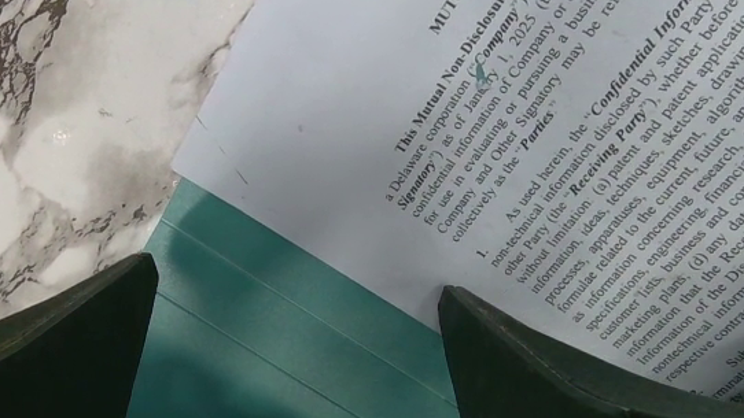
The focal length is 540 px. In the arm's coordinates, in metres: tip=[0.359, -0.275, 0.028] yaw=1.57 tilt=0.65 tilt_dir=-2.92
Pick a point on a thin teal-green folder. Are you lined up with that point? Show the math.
Thin teal-green folder: at (282, 376)
Going straight down, the gripper lands at: (295, 287)
Offset right in the picture ≈ -0.005 m
Offset up in the picture ≈ -0.030 m
Picture right, in the arm's axes = (cos(yaw), sin(yaw)) = (cos(1.57), sin(1.57)) = (0.001, 1.000)
Picture up, in the arm's axes = (-sin(yaw), cos(yaw)) = (-1.000, 0.001)
Move = offset right × picture right + offset up × picture up = -0.005 × (0.001, 1.000) + (-0.030) × (-1.000, 0.001) = (0.030, -0.005) m
Goal = tip + move = (0.359, -0.275) + (0.030, -0.005) = (0.389, -0.280) m
Distance to move = √(0.030² + (-0.005)²) = 0.030 m
Lined up (within 0.02 m)? 0.030 ≥ 0.02, so no
